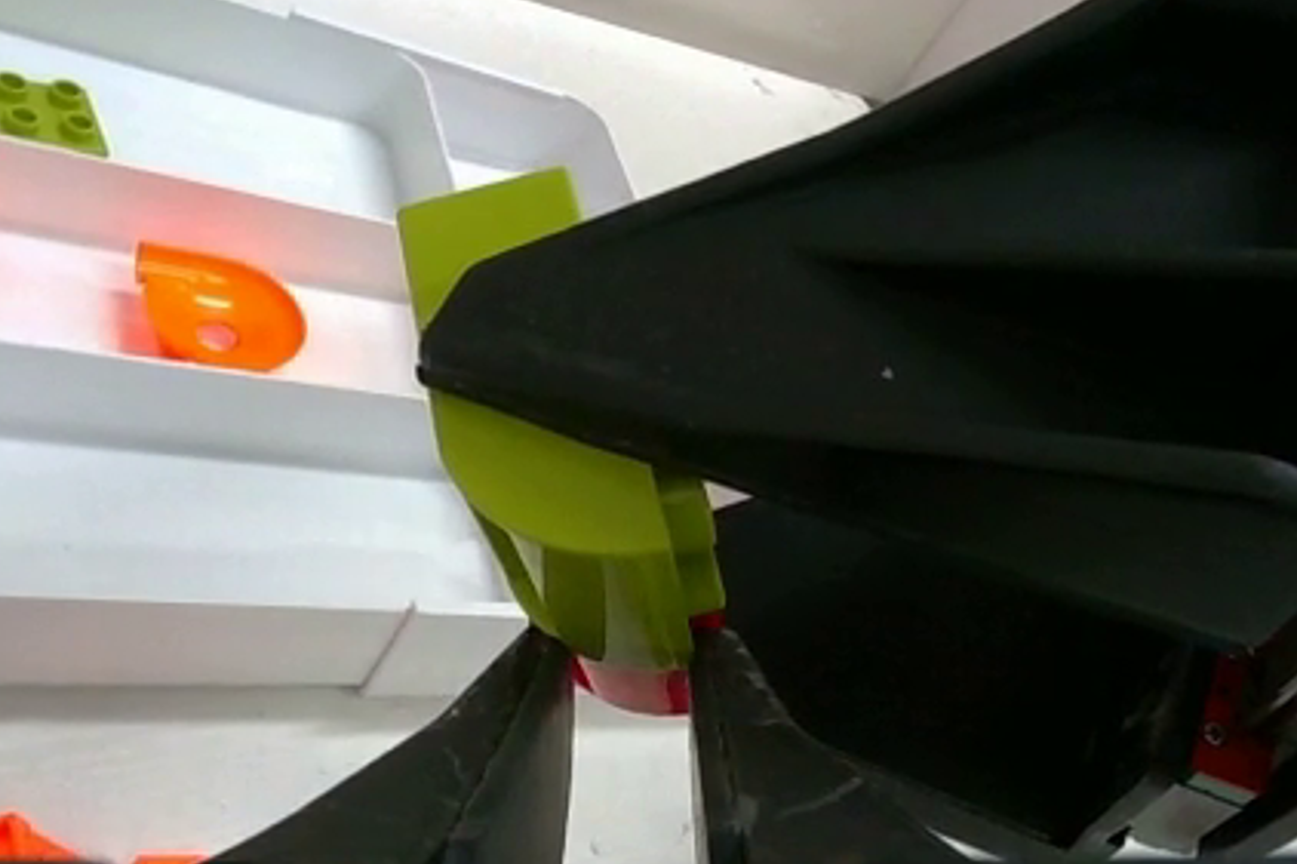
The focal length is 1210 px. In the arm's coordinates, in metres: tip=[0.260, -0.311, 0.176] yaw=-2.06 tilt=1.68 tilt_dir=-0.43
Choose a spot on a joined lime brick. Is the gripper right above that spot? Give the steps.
Joined lime brick: pixel (16, 106)
Where the gripper would land: (647, 652)
Offset right in the image ≈ -0.150 m
Offset up in the image ≈ 0.250 m
Image right, in the arm's axes = (cos(yaw), sin(yaw)) = (cos(-2.06), sin(-2.06)) = (-0.470, -0.883)
Image up, in the arm's axes = (-sin(yaw), cos(yaw)) = (0.883, -0.470)
Move = offset right · image right + offset up · image up = -0.150 · (-0.470, -0.883) + 0.250 · (0.883, -0.470) = (0.291, 0.015) m
Goal = tip + move = (0.260, -0.311) + (0.291, 0.015) = (0.551, -0.296) m
Distance to move = √(0.291² + 0.015²) = 0.291 m
Lined up (within 0.02 m)? 0.291 ≥ 0.02, so no
